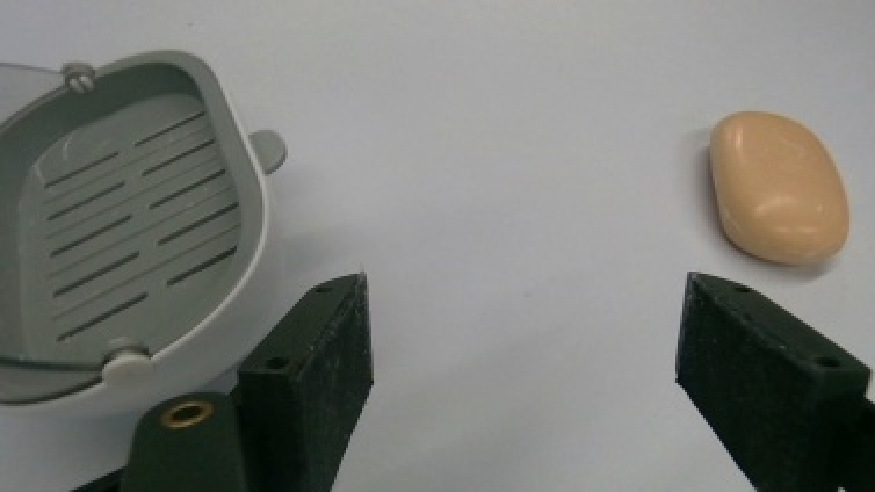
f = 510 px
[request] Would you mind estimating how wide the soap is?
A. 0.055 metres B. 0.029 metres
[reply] A. 0.055 metres
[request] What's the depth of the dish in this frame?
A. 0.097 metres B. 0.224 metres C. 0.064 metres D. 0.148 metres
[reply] D. 0.148 metres
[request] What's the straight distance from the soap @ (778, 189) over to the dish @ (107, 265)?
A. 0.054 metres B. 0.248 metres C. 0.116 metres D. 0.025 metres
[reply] B. 0.248 metres
